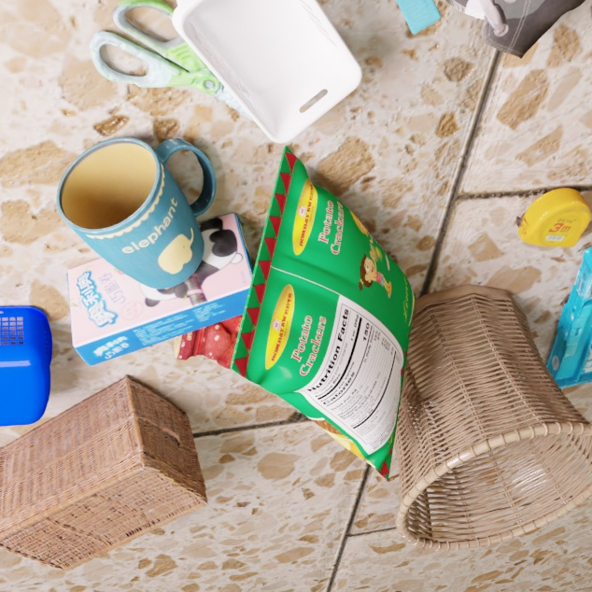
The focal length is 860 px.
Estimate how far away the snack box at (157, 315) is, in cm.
71.0
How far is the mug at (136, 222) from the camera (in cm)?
65.7
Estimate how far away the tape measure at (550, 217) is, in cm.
81.4
